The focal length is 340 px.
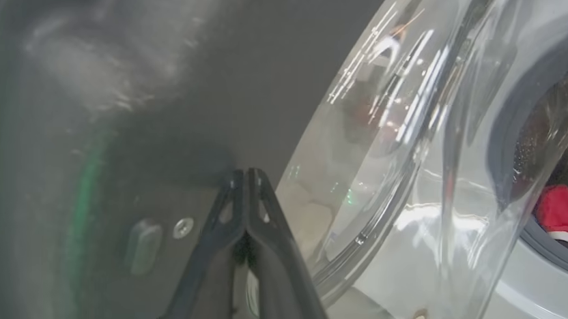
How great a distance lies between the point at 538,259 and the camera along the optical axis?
46.8 centimetres

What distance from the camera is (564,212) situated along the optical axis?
481 mm

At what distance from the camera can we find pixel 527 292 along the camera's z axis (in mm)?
490

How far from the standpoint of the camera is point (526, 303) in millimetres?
492

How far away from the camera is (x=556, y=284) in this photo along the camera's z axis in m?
0.467
